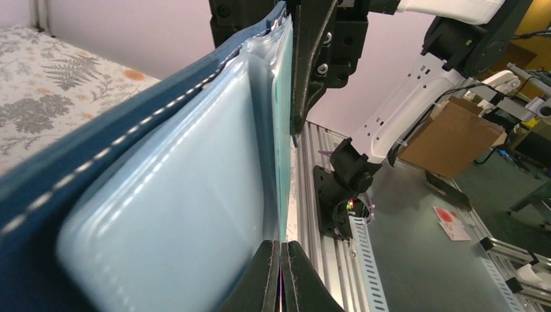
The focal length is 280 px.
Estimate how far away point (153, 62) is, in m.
0.753
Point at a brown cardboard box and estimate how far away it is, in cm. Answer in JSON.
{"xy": [456, 136], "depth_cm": 86.2}
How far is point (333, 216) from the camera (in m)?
0.565
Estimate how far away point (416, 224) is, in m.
0.691
